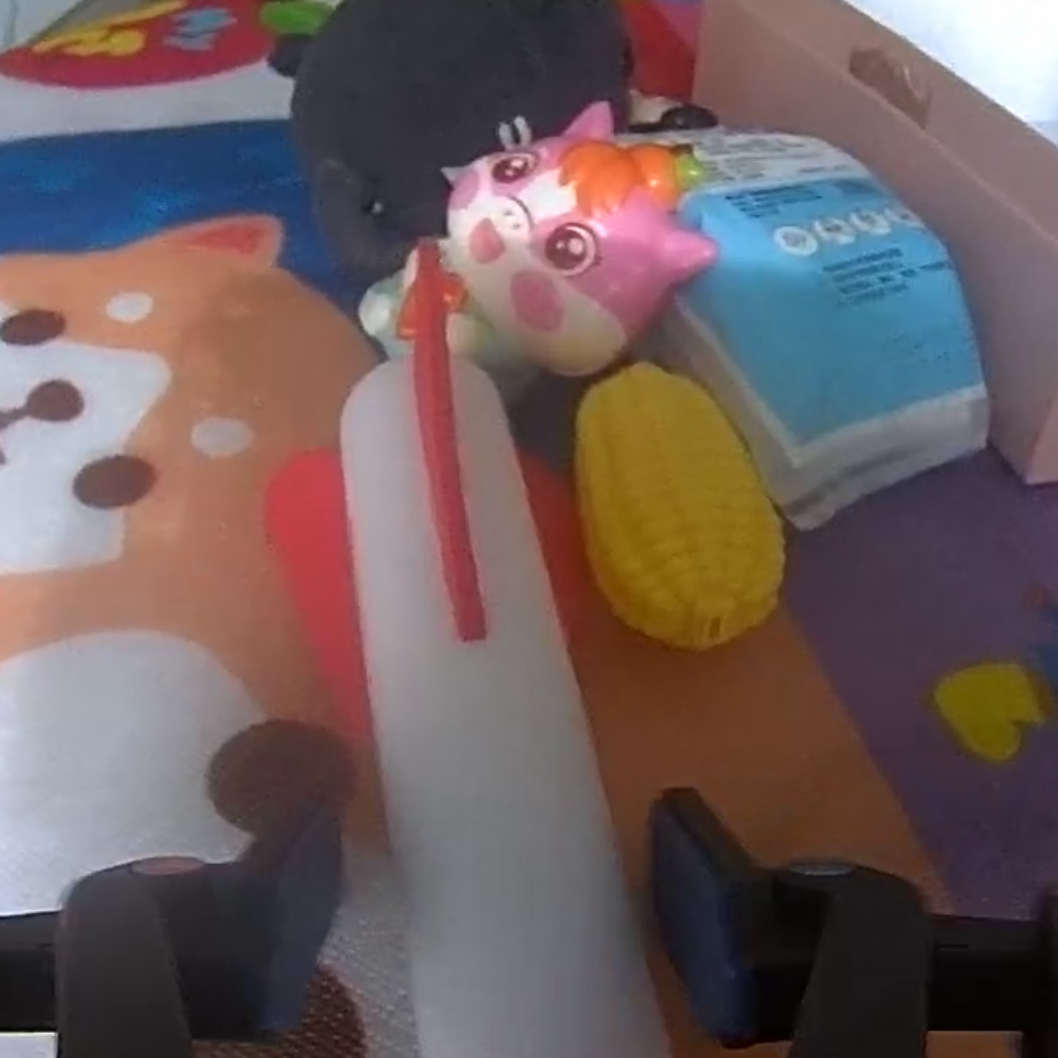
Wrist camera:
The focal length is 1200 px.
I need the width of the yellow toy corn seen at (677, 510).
3 centimetres
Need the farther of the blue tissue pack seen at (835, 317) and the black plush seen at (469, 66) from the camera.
The black plush
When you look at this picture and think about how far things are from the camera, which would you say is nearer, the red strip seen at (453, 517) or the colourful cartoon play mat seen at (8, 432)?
The red strip
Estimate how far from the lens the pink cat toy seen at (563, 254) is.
21 centimetres
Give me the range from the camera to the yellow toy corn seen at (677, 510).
19 centimetres
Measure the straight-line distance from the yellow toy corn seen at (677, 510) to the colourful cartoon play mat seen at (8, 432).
14 centimetres
